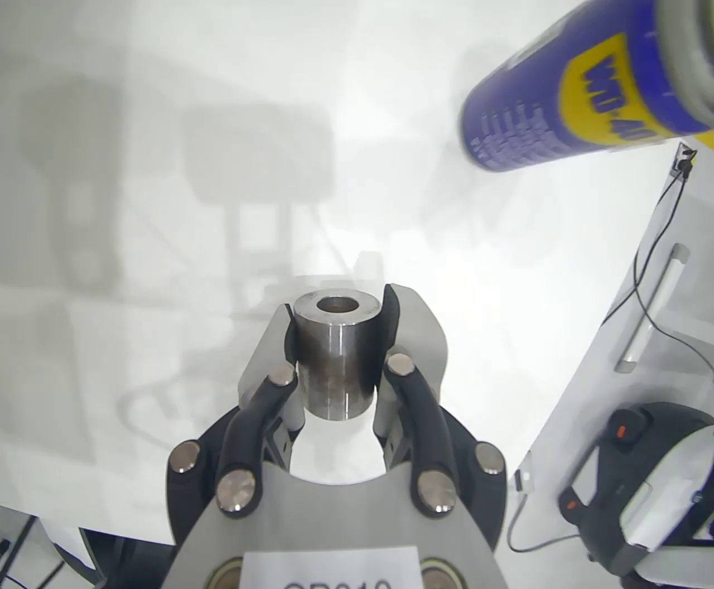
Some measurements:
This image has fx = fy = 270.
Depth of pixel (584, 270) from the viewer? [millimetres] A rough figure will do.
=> Pixel (584, 270) appears at a camera distance of 158 mm.
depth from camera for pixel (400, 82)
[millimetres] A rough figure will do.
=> The camera depth at pixel (400, 82) is 120 mm.
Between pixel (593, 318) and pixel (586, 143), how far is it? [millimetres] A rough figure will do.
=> Pixel (593, 318) lies at a distance from pixel (586, 143) of about 139 mm.
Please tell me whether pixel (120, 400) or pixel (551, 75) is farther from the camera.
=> Of pixel (120, 400) and pixel (551, 75), the camera is farther from pixel (120, 400).
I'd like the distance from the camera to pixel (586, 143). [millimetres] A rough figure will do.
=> Measured from the camera, pixel (586, 143) is 79 mm away.
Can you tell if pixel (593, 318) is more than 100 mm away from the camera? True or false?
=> True.
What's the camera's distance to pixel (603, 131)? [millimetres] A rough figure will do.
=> Looking through the camera, pixel (603, 131) is about 70 mm away.
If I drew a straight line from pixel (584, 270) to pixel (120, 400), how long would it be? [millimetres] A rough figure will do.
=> Measured point to point, pixel (584, 270) and pixel (120, 400) are 291 mm apart.
